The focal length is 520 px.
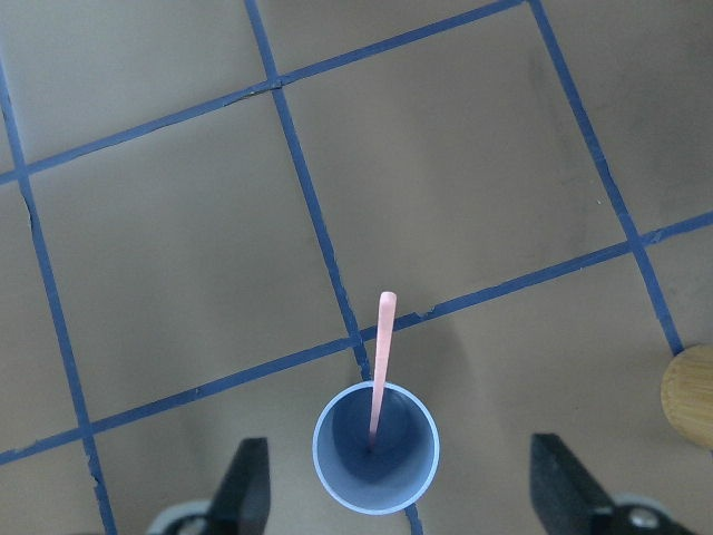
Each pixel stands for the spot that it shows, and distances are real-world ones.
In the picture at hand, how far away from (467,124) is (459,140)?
0.016m

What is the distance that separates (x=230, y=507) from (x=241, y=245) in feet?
1.151

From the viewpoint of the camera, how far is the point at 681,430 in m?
0.403

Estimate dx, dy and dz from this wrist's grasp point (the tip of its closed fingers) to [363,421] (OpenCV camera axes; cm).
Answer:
(-0.8, 6.7, 25.9)

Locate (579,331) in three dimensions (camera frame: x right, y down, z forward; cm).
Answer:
(18.0, 5.2, 42.3)

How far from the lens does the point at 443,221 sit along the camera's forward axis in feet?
1.445

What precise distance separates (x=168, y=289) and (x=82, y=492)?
18.3 cm

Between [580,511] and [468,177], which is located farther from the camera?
[468,177]

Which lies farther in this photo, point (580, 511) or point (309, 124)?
point (309, 124)

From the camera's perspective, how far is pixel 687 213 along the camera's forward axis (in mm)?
429

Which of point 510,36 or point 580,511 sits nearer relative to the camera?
point 580,511

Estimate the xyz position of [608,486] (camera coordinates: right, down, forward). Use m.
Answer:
(0.197, 0.173, 0.408)

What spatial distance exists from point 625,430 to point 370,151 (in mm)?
310

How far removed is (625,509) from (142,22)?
529 mm

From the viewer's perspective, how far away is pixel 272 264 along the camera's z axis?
1.459 ft

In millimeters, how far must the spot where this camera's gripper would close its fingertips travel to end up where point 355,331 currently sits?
274

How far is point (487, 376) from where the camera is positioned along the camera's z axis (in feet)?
1.388

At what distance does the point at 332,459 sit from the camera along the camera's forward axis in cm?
35.6

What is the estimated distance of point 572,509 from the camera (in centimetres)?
12.0

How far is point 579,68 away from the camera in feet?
1.475

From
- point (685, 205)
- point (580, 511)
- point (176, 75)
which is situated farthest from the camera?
point (176, 75)

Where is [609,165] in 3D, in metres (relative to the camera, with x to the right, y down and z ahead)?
(0.212, -0.086, 0.438)

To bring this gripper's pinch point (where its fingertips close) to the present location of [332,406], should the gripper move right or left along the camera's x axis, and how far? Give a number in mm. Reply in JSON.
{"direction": "left", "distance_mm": 29}

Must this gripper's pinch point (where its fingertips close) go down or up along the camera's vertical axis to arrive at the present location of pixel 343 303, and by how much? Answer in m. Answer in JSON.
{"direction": "up", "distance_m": 0.027}

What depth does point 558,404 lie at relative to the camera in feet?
1.370

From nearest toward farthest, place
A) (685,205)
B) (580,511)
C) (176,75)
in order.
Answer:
(580,511) → (685,205) → (176,75)

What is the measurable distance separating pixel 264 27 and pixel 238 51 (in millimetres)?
32
